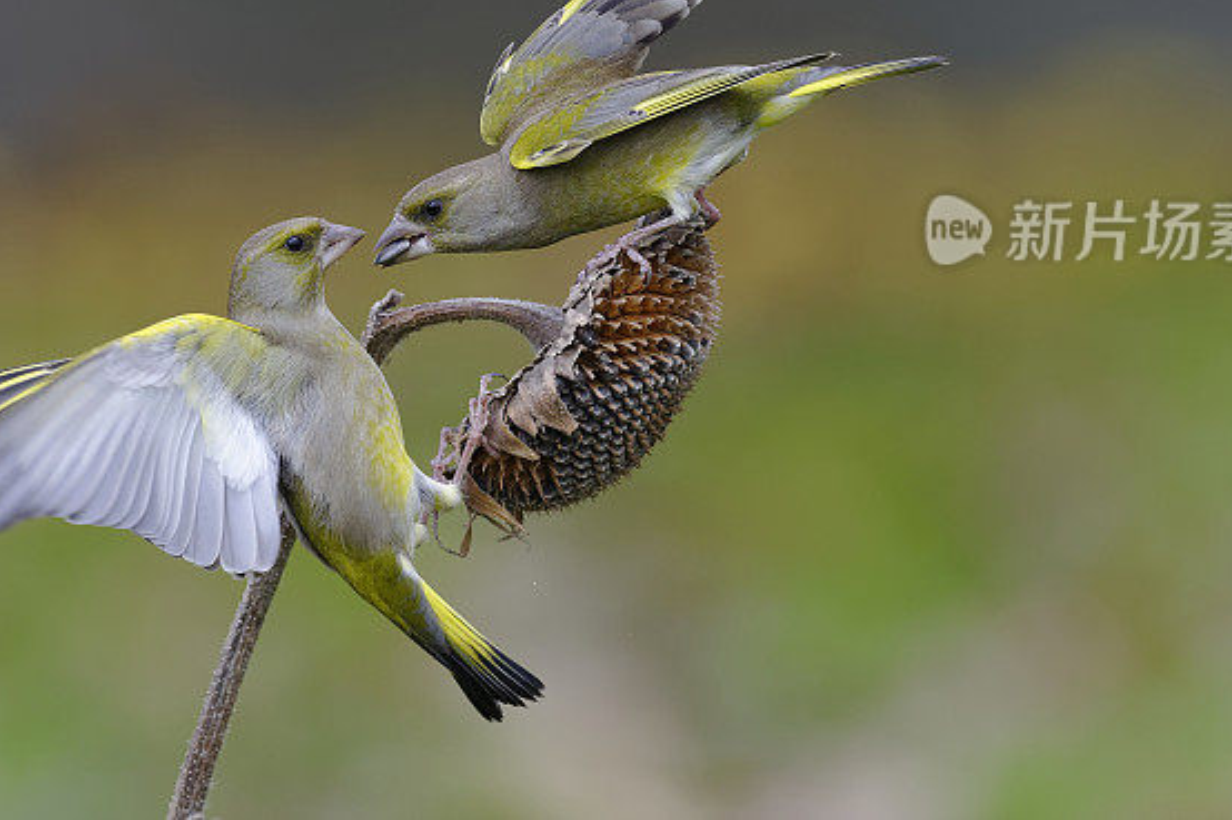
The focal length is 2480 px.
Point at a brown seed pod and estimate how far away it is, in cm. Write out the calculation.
Location: (583, 376)
Opposite edges: (463, 487), (712, 252)
Span in pixels = √((712 − 463)² + (487 − 252)²) = 342 px
True span ≈ 9.4 cm
Distance from the camera = focal length × true span / span in pixels = 2480 × 9.4 / 342 = 68.2 cm
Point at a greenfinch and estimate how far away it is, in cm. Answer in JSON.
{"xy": [214, 445], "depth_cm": 64.3}
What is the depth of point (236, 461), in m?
0.645
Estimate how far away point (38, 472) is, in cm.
60.5
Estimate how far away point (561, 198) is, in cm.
72.7
